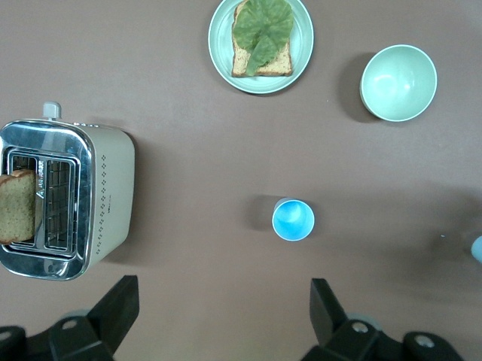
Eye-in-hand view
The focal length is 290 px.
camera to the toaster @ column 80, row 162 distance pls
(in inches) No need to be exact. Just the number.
17
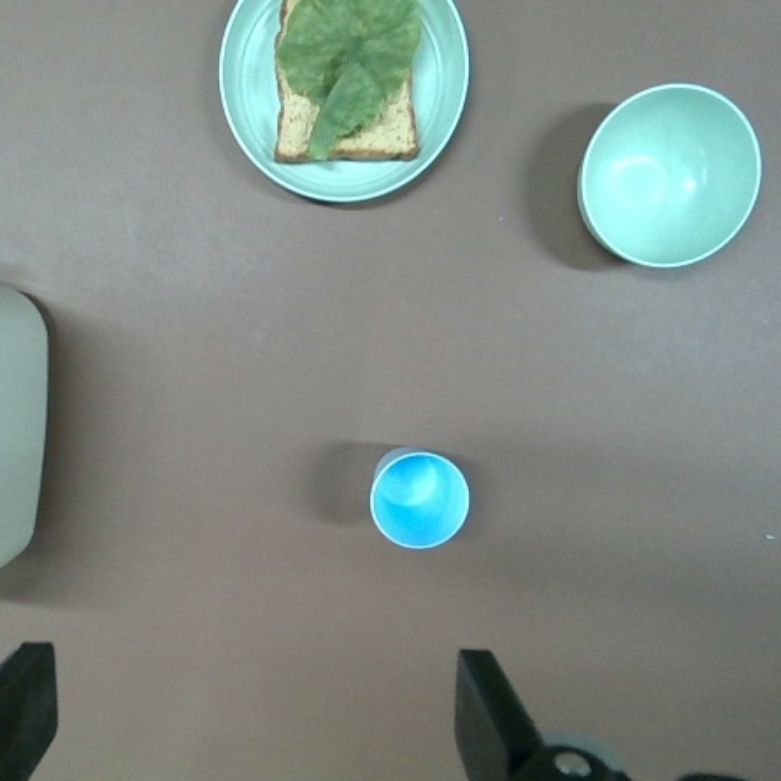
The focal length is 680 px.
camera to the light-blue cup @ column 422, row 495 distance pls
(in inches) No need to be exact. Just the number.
24
